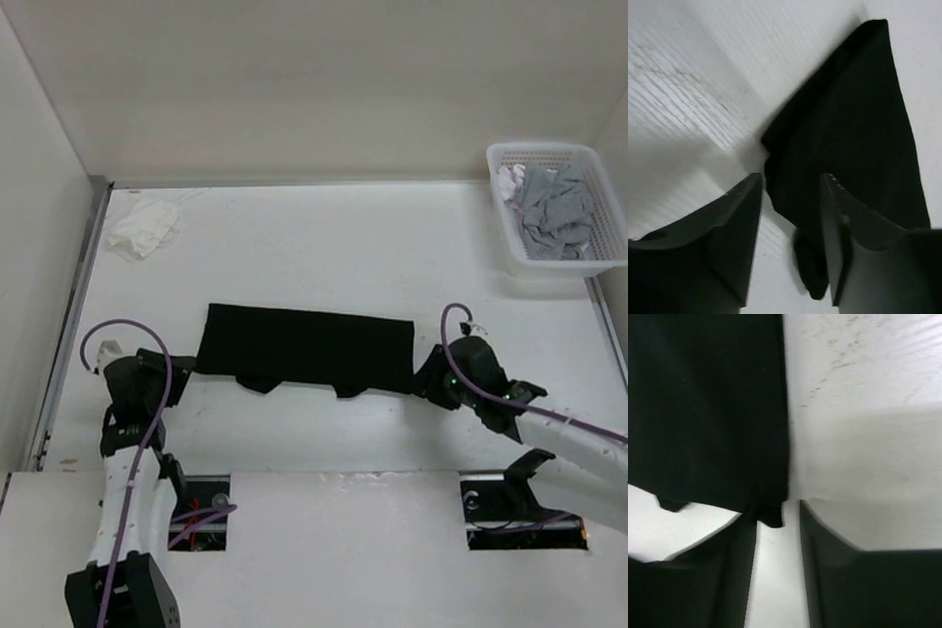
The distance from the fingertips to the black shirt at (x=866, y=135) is 13.1 cm.
